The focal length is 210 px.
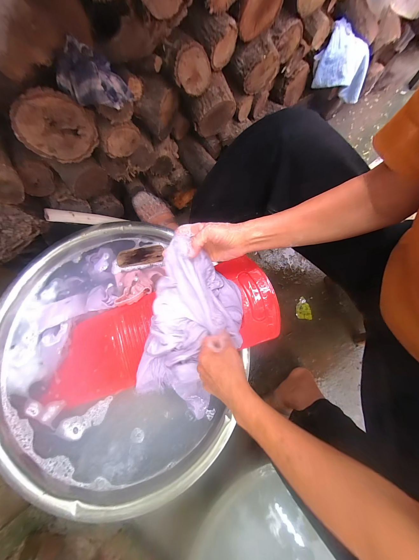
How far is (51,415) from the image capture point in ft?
1.600

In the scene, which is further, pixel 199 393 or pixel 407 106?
pixel 199 393

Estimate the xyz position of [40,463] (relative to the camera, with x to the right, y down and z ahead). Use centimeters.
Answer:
(-37.3, 40.6, 46.0)

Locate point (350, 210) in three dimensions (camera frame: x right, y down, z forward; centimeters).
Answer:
(21.2, -10.5, 31.4)

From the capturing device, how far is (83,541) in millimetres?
523

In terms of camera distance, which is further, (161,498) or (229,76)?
(229,76)

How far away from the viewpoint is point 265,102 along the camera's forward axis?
638mm

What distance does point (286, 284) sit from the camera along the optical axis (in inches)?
27.12

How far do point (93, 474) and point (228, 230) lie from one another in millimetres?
594

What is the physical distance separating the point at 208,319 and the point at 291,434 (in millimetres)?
215

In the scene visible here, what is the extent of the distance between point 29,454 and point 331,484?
24.03 inches

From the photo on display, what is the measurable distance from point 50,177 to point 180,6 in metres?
0.425

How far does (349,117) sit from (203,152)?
636mm

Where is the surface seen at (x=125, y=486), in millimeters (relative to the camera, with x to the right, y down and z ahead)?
(-180, 442, 446)

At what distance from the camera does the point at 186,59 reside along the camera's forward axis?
42.9cm

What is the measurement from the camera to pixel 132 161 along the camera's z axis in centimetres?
55.0

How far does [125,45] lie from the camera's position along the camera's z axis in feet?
1.186

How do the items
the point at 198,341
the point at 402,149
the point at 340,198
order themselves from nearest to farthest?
the point at 402,149, the point at 340,198, the point at 198,341

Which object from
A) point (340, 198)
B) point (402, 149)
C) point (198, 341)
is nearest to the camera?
point (402, 149)

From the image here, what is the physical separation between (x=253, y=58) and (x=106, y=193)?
0.497 metres

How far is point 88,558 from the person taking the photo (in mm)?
505

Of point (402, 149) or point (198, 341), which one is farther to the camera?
point (198, 341)

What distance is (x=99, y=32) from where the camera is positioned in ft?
1.219
